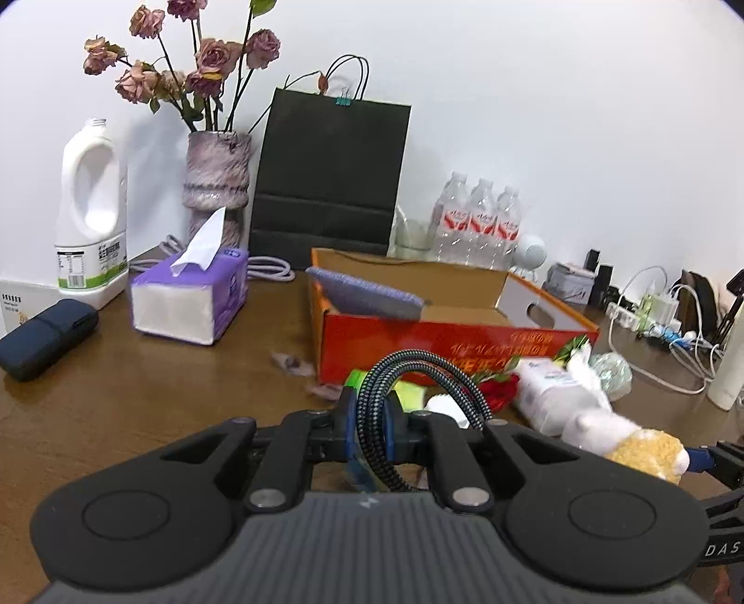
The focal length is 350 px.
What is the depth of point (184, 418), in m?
0.23
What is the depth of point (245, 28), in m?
0.52
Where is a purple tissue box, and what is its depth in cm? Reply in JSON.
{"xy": [191, 302], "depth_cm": 30.7}
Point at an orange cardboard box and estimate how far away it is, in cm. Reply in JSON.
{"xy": [447, 344], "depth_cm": 30.5}
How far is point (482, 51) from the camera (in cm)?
58.5
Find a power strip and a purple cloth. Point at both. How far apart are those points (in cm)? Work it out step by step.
Power strip: pixel (625, 317), depth ≈ 65.0 cm
Purple cloth: pixel (368, 293), depth ≈ 27.5 cm
Difference across the image ≈ 59.0 cm
Depth difference = 65.0 − 27.5 = 37.5 cm
Straight-line distance = √(difference across the image² + depth difference²) = √(59.0² + 37.5²) = 69.9 cm
